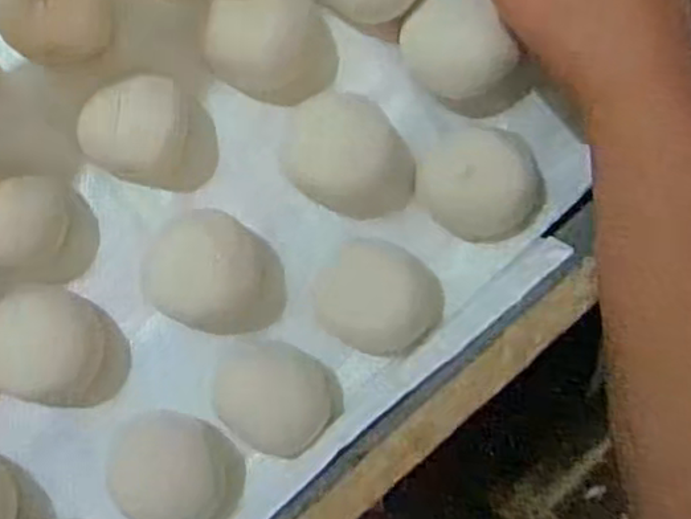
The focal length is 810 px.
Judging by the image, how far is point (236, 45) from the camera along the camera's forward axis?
37.7 cm

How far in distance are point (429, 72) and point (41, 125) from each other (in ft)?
0.65

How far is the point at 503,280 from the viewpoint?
0.41 m

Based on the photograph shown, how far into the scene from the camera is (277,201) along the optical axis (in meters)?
0.41

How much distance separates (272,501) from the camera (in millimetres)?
380

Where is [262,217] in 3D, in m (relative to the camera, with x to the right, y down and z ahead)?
(-0.044, -0.021, 0.407)

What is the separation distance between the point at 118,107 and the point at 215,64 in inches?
2.20

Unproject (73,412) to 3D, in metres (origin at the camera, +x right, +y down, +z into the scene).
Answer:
(-0.137, 0.077, 0.387)

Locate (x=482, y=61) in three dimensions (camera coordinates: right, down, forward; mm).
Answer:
(63, -96, 407)

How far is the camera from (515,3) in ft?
1.27

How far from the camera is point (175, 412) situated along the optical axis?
39.4 cm

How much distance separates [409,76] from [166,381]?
196 millimetres

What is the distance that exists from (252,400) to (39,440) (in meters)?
0.11

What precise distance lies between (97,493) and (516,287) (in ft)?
0.75

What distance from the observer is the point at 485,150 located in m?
0.40

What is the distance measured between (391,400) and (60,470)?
16.7 centimetres

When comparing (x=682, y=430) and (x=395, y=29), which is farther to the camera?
(x=395, y=29)

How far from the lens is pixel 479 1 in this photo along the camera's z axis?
40.1 centimetres

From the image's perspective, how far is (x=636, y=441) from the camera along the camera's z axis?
38.0 cm
